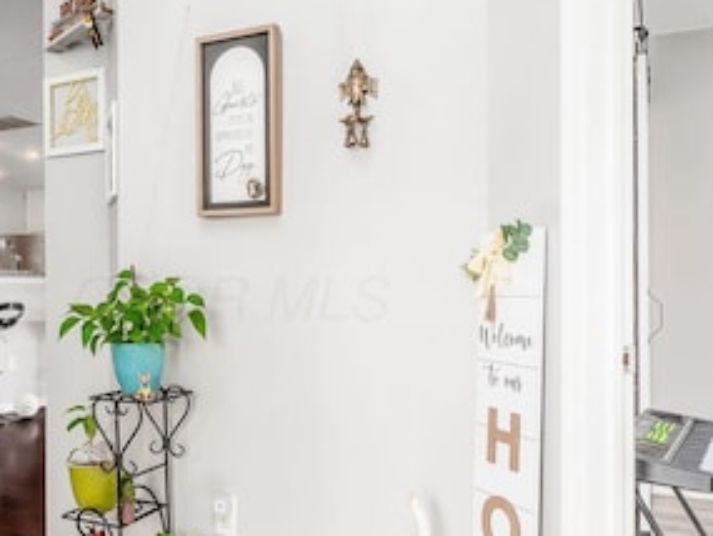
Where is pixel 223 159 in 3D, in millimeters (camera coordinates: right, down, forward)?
(-416, -330, 2104)

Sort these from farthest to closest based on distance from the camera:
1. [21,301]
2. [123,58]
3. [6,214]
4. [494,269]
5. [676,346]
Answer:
[6,214] > [21,301] > [676,346] > [123,58] > [494,269]

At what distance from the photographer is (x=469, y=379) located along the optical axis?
1857mm

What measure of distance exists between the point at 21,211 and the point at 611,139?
9204 mm

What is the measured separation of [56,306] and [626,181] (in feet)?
7.13

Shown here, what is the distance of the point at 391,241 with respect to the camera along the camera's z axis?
1.95m

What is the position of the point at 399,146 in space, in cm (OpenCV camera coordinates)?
(10, -32, 194)

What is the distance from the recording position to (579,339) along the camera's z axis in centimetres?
157

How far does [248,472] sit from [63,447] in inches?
43.8

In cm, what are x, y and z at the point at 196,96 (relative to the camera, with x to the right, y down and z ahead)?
(-51, -53, 213)

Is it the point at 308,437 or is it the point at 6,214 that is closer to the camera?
the point at 308,437

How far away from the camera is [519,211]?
1.74m

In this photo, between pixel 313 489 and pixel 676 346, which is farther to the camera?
pixel 676 346

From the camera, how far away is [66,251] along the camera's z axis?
2750mm

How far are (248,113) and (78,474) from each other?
121 cm

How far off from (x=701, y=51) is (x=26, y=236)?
311 inches

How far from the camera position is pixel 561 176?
1.60 meters

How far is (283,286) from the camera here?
2.05 meters

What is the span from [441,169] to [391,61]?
326 mm

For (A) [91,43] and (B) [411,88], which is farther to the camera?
(A) [91,43]

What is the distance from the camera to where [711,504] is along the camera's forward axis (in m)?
3.84

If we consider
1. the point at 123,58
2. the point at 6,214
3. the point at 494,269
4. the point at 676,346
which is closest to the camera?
the point at 494,269

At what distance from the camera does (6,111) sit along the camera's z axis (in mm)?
5092
